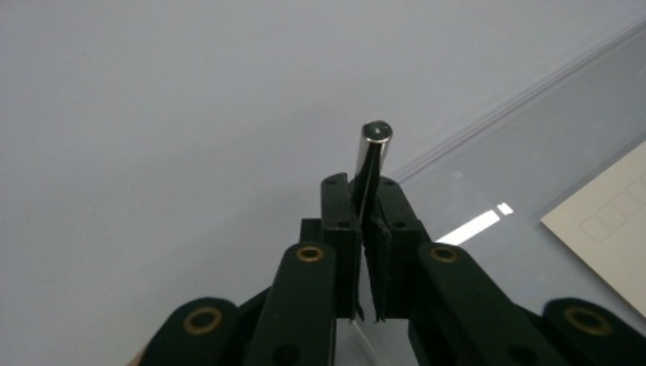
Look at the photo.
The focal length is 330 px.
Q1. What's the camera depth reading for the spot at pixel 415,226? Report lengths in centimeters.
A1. 7.9 cm

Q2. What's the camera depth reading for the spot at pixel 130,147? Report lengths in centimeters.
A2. 15.1 cm

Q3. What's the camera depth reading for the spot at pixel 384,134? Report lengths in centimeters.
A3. 7.7 cm

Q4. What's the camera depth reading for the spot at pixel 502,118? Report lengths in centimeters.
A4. 16.1 cm

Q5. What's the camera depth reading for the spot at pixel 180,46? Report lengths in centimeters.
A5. 19.1 cm

